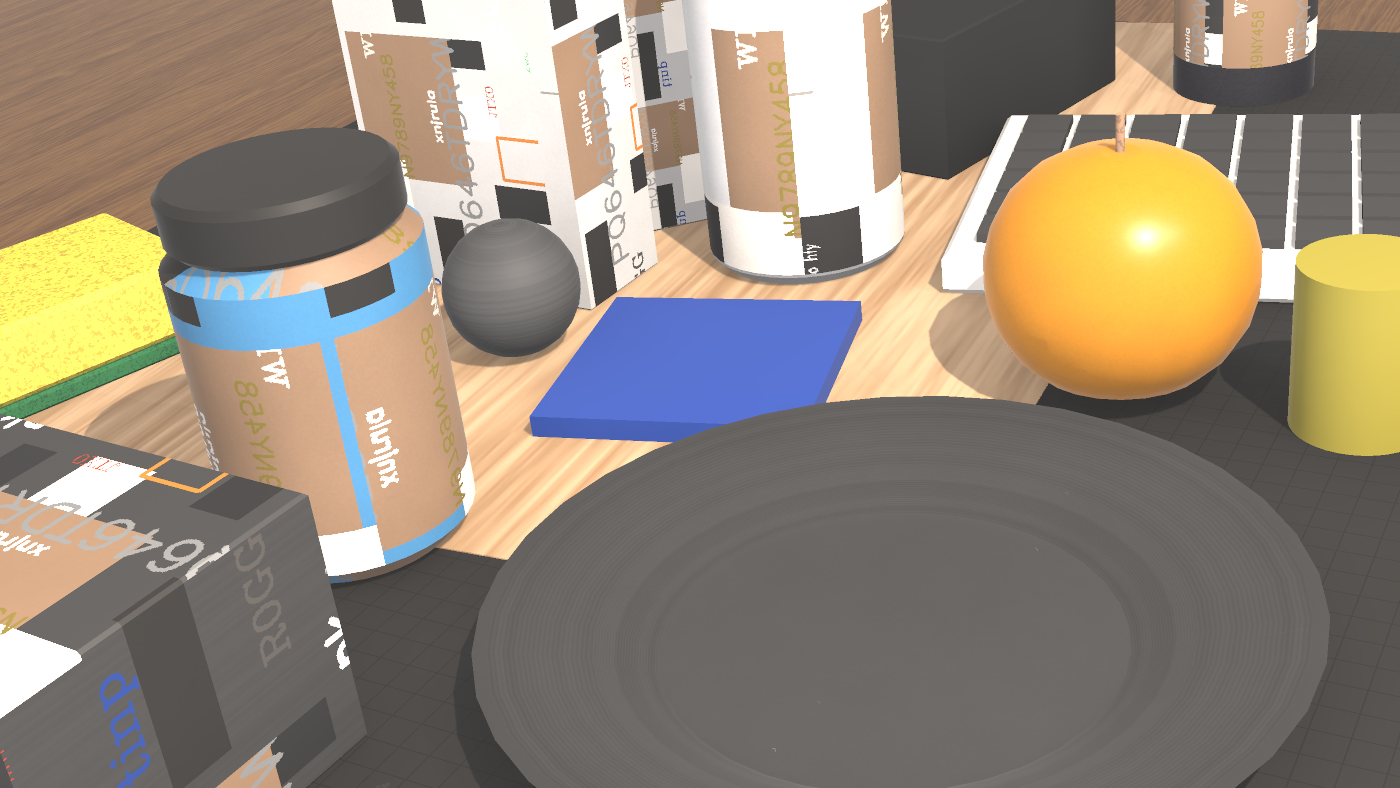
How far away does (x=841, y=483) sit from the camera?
17.49 inches

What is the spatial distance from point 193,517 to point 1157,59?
51.0 cm

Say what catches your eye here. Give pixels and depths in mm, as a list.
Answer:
- jar (318, 338): 408 mm
- tile (696, 366): 516 mm

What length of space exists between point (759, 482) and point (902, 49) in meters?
0.243

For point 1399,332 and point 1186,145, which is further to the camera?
point 1186,145

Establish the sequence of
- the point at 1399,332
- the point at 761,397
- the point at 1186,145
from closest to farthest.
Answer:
the point at 1399,332 < the point at 761,397 < the point at 1186,145

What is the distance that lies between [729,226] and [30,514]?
10.61 inches

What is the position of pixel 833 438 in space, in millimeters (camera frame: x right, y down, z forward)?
(35, 12, 456)

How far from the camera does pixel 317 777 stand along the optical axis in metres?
0.376

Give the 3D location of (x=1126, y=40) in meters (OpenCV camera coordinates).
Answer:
(0.185, -0.154, 0.765)

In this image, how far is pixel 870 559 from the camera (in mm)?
420

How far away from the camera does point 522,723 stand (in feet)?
1.183

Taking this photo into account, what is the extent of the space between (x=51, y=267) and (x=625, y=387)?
207 mm

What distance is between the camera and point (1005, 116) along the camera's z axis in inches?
26.02

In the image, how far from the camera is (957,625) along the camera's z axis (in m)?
0.392

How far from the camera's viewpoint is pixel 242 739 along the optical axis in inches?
13.95

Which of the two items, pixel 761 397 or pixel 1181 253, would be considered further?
pixel 761 397

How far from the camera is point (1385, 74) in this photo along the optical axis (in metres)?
0.692
